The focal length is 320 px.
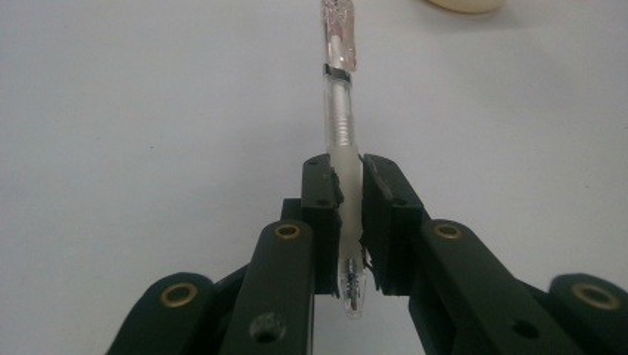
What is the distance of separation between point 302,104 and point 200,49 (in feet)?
0.290

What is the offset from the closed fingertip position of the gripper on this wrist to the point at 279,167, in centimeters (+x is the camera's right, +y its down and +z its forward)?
(-2.9, -0.7, 6.9)

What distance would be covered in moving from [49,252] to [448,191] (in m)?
0.201

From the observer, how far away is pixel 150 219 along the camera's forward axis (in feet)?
0.511

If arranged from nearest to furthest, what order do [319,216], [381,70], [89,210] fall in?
[319,216], [89,210], [381,70]

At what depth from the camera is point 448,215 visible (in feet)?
0.576

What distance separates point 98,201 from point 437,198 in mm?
178

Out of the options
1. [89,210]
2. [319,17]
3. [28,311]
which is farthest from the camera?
[319,17]

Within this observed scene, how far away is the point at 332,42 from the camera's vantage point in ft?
0.464

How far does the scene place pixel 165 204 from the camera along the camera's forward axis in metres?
0.161

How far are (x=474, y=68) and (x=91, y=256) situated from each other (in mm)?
280

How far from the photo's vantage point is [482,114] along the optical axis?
22.4 centimetres

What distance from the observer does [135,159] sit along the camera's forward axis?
0.572ft

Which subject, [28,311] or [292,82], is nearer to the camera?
[28,311]

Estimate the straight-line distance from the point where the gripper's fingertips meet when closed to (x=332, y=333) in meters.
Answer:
0.069

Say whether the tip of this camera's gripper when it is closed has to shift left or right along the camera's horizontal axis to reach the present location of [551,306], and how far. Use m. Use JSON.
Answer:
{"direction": "right", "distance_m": 0.035}

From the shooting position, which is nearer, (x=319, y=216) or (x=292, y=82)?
(x=319, y=216)

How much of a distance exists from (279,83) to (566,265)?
0.198 meters

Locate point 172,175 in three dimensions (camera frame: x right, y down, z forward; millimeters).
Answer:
(-75, -1, 171)

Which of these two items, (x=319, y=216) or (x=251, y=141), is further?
(x=251, y=141)

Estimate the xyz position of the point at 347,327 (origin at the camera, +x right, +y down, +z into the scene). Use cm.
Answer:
(1.4, 6.5, 13.8)

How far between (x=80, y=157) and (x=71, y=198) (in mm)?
26

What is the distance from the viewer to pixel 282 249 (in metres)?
0.068

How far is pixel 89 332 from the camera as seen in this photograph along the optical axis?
0.126 metres

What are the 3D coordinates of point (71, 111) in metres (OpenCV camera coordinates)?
(-0.143, -0.039, 0.188)

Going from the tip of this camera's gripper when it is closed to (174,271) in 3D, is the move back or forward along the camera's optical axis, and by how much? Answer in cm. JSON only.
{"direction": "forward", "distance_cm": 3.2}

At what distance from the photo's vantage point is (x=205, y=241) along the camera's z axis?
152 millimetres
